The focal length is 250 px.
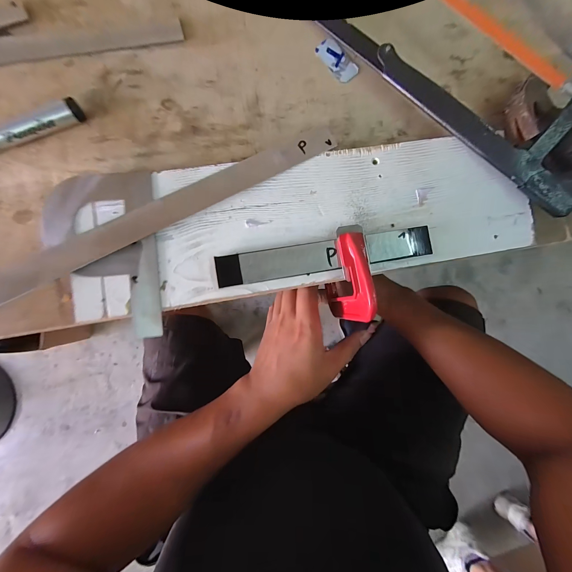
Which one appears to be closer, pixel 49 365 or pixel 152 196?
pixel 152 196

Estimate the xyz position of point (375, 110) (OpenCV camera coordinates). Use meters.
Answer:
(0.094, -0.184, 0.262)

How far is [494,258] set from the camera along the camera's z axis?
3.462ft

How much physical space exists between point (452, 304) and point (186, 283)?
16.38 inches

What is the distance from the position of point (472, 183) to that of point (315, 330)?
211 millimetres

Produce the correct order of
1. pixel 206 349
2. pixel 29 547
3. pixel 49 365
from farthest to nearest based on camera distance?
pixel 49 365
pixel 206 349
pixel 29 547

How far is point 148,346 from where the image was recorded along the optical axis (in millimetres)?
457

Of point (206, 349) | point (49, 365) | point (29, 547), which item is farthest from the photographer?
point (49, 365)

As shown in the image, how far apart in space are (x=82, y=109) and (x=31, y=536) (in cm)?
38.3

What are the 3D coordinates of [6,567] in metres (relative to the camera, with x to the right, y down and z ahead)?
(-0.224, 0.226, 0.200)

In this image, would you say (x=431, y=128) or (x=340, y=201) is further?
(x=431, y=128)

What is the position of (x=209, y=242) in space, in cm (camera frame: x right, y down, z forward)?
(-6.9, -3.9, 22.4)

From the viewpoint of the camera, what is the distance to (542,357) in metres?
0.961

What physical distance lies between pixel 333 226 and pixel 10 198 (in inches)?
11.72

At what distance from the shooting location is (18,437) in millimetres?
885

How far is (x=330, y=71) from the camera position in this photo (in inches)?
10.26

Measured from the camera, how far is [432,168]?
24.2 cm

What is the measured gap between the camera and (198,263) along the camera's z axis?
0.729 feet

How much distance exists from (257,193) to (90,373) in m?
1.098

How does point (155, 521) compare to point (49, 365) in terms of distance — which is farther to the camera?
point (49, 365)

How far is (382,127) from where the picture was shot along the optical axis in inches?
10.30

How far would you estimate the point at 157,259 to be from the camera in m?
0.219

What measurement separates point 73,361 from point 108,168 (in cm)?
100.9
